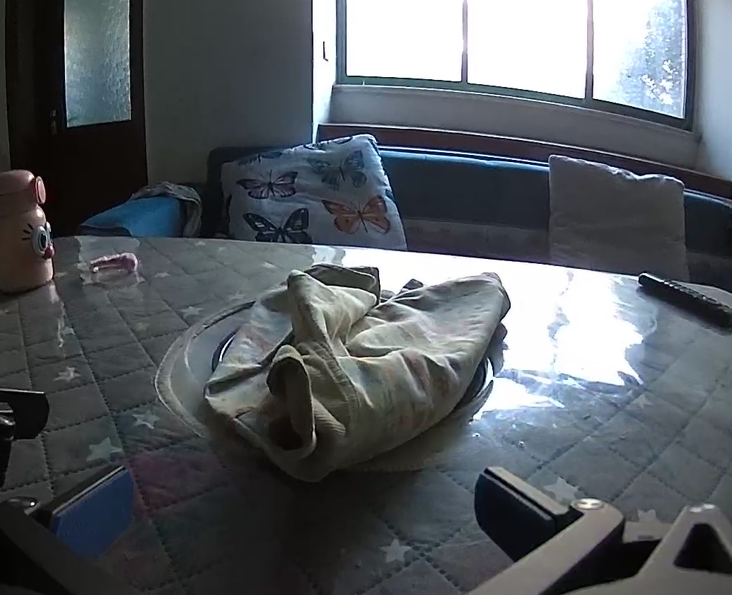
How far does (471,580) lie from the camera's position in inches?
8.83

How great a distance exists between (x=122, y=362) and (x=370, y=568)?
0.937 ft

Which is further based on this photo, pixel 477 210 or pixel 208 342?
pixel 477 210

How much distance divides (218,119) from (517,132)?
58.49 inches

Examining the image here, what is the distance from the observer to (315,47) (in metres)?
2.031

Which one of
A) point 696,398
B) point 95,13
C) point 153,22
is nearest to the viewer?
point 696,398

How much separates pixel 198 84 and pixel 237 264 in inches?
68.80

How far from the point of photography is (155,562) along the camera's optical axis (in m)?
0.217

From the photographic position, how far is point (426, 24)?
2571 millimetres

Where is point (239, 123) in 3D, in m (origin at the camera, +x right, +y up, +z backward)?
(-0.524, 0.754, -2.117)

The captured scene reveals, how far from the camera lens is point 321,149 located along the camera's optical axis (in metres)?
1.908

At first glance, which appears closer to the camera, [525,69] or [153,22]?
[153,22]

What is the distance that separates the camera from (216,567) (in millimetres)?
221

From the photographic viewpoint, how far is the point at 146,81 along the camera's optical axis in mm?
2082

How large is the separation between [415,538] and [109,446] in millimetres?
201

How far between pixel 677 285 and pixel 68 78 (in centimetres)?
295.0

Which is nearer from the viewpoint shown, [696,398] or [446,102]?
[696,398]

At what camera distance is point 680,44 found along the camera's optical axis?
239.7cm

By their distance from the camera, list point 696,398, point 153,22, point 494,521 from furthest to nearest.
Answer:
point 153,22
point 696,398
point 494,521

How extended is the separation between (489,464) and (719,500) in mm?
169

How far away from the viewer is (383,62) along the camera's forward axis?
2665mm

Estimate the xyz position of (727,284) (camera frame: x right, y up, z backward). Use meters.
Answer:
(1.540, 0.091, -1.839)

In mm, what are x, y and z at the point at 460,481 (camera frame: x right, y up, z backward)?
(58, -108, -297)
